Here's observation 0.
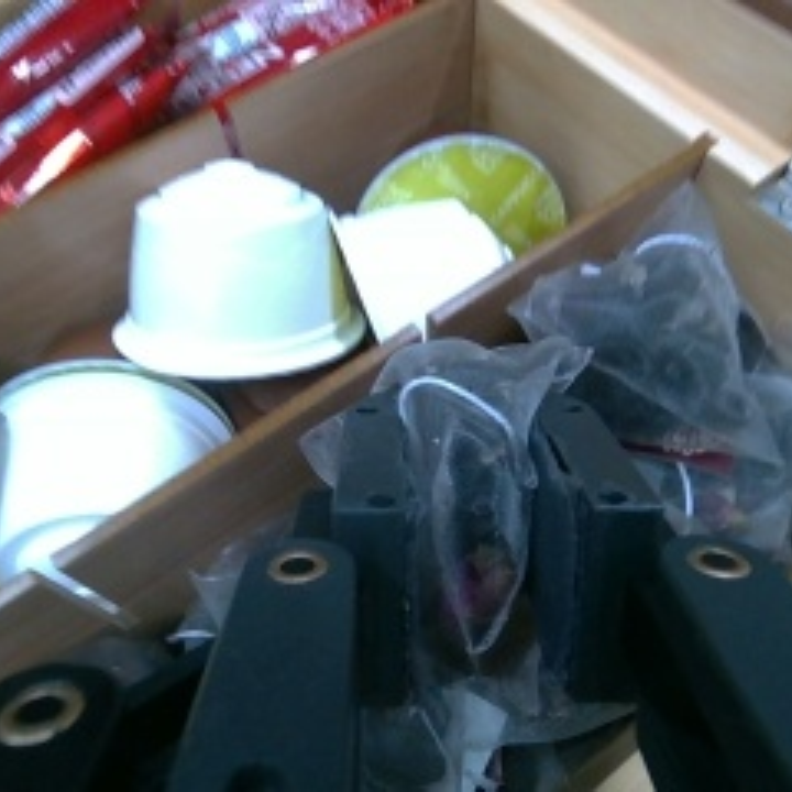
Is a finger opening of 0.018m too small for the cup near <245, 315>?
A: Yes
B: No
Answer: A
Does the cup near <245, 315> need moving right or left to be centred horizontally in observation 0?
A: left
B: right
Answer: B
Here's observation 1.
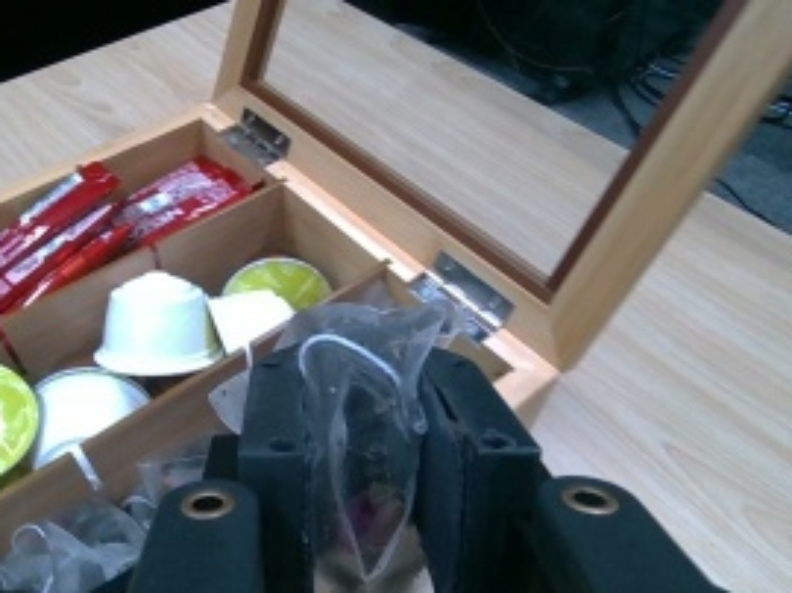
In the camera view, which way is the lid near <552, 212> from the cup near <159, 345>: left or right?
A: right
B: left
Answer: A
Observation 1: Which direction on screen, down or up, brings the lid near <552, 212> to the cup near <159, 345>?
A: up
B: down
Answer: B
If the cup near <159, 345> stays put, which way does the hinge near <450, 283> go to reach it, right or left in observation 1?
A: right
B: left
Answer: B
